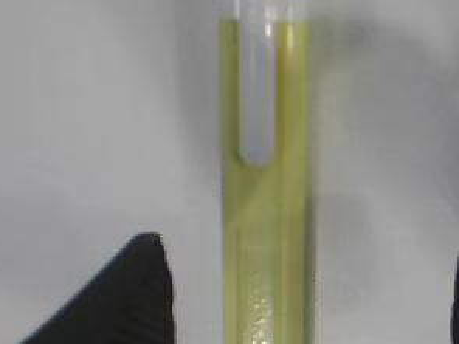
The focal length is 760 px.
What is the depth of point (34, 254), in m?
0.16
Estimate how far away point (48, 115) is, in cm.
15.0
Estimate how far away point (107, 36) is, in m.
0.14
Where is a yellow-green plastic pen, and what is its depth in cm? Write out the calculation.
Pixel: (267, 261)
Opposite edges: (224, 219), (307, 219)
Size in the image = 307 - 224 = 83 px
Physical size ≈ 1.6 cm
Distance = focal length · physical size / size in the image = 760 · 1.6 / 83 = 14.7 cm
